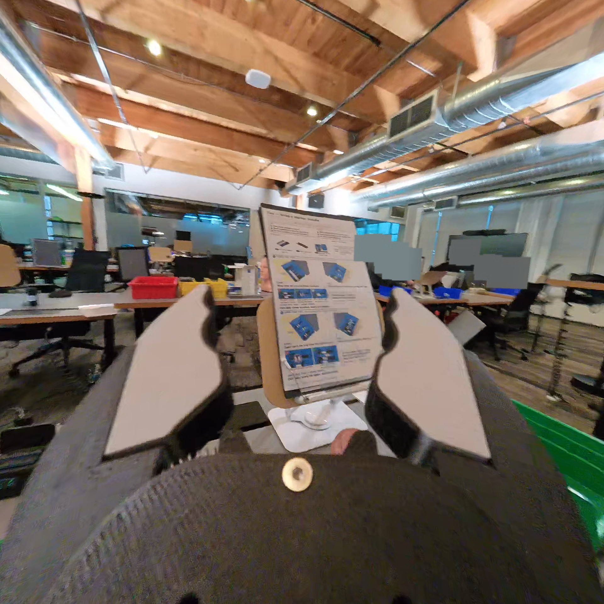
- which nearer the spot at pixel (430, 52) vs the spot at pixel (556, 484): The spot at pixel (556, 484).
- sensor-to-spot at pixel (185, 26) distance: 2.5 m.
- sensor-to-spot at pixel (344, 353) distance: 0.6 m.
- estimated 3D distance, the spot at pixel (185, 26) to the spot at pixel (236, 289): 2.7 m.
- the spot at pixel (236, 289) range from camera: 2.0 m.
